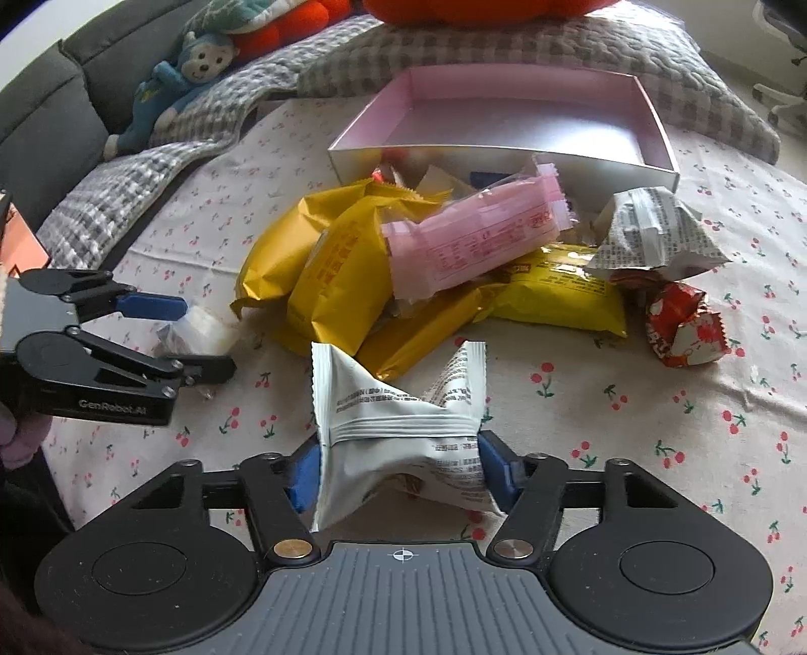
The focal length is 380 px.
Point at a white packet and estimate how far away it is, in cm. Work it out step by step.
Location: (379, 433)
Endpoints: (319, 437), (475, 435)
Size in the image = sqrt((475 - 319)^2 + (437 - 435)^2) = 156 px
True size: about 5.1 cm
Depth = focal length * true size / size in the image = 380 * 5.1 / 156 = 12.4 cm
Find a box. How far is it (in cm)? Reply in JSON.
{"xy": [463, 119], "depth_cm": 32.2}
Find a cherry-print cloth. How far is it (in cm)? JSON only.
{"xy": [721, 431], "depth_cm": 13.6}
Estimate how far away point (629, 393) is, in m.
0.16
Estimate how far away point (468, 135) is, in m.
0.30
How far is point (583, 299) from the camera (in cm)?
17.0
